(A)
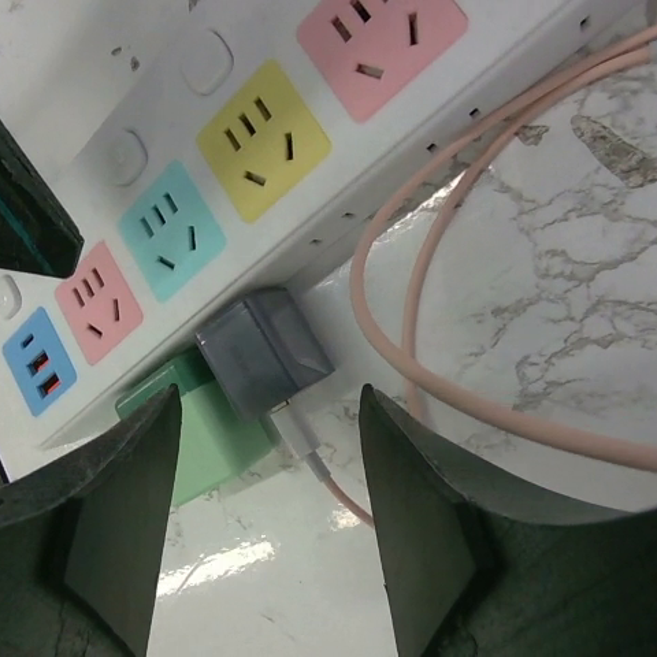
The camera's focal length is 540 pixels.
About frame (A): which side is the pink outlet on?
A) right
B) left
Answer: B)
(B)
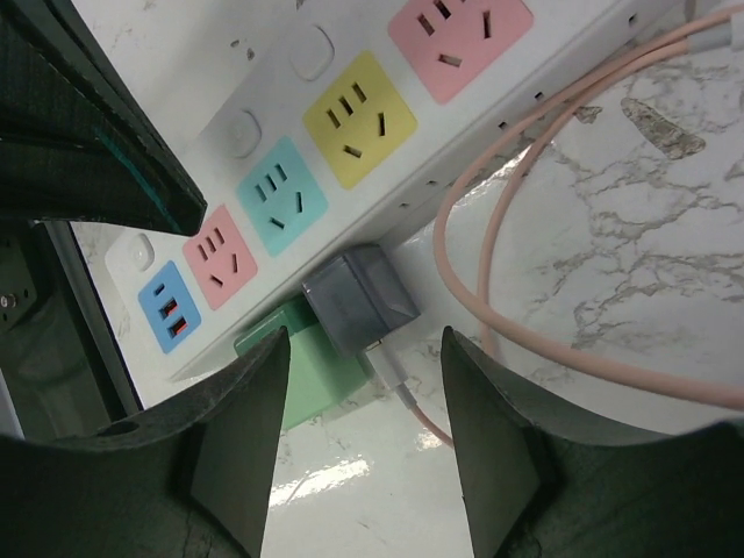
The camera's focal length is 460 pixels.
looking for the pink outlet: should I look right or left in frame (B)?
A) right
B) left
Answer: B)
